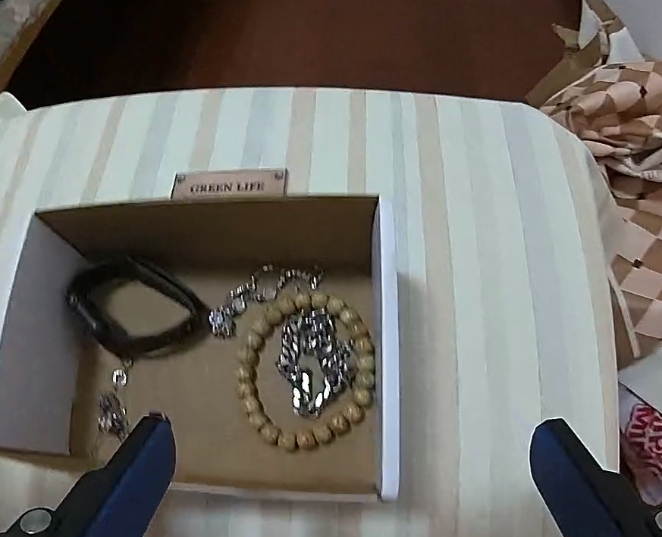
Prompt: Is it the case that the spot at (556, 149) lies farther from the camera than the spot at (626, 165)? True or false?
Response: False.

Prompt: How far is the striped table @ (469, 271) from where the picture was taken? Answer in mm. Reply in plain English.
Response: The striped table @ (469, 271) sits about 250 mm away.

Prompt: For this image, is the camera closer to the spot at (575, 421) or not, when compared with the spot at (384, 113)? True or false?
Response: True.

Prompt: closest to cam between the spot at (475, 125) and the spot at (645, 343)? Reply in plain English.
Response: The spot at (475, 125) sits closer.

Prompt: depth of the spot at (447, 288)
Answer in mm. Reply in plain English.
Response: That's 247 mm.

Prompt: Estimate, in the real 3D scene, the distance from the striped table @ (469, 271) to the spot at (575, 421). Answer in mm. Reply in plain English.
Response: It's about 102 mm.

